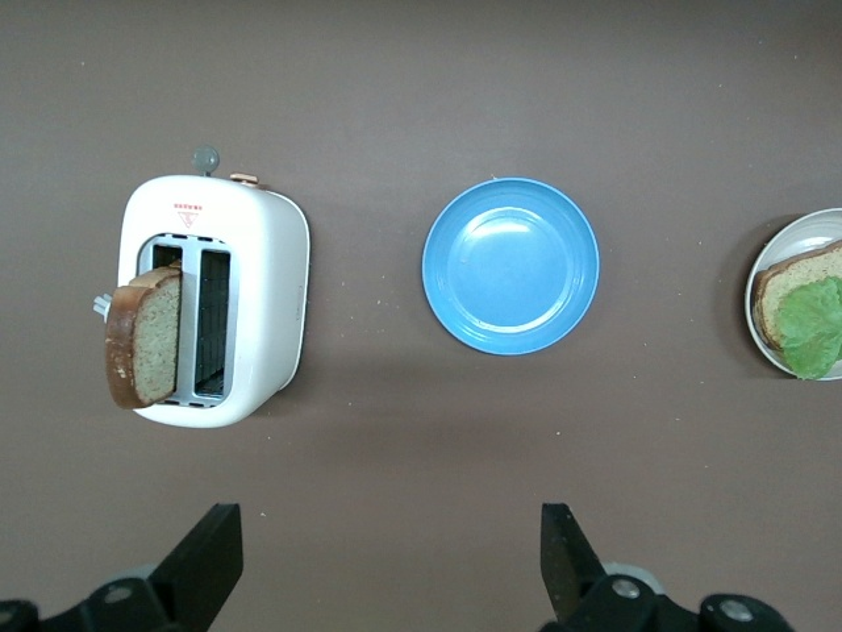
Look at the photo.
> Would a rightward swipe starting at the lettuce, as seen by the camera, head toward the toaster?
no
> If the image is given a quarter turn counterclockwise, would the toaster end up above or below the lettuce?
below
